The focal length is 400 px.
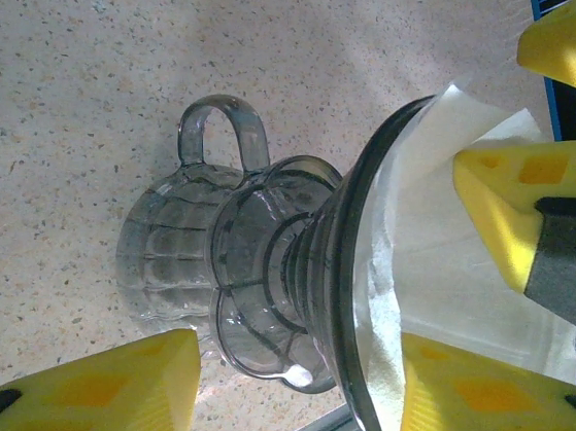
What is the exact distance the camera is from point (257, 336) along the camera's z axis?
153mm

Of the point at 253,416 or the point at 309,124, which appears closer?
the point at 253,416

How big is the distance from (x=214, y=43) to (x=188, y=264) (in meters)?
0.169

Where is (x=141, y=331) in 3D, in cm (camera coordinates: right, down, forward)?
(-8.1, 6.4, 22.1)

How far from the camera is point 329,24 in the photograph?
0.335 metres

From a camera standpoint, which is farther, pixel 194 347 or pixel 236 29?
pixel 236 29

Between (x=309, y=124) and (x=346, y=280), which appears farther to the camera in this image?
(x=309, y=124)

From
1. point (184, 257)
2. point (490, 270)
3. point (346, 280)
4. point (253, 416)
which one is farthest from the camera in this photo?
point (253, 416)

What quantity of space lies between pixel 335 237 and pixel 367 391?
32 mm

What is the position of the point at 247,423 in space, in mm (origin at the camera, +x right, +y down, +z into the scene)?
(-26, 132, 255)

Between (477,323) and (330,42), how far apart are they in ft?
0.865

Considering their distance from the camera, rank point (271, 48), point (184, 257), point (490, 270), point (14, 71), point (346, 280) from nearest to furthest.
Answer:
point (346, 280) → point (490, 270) → point (184, 257) → point (14, 71) → point (271, 48)

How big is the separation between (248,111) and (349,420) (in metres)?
0.248

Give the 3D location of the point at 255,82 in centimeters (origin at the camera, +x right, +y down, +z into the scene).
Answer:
(-2.4, -9.5, 28.3)

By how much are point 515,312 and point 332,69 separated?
24.9cm

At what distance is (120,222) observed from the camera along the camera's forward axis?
0.720 feet

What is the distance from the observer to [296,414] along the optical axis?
27.8 cm

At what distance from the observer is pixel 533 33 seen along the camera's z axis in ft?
0.485

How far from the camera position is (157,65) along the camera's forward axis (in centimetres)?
24.0

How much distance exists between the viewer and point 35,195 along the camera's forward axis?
19.6 centimetres

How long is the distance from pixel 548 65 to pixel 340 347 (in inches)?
5.56

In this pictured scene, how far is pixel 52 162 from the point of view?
202 millimetres

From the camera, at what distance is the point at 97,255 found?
211 millimetres
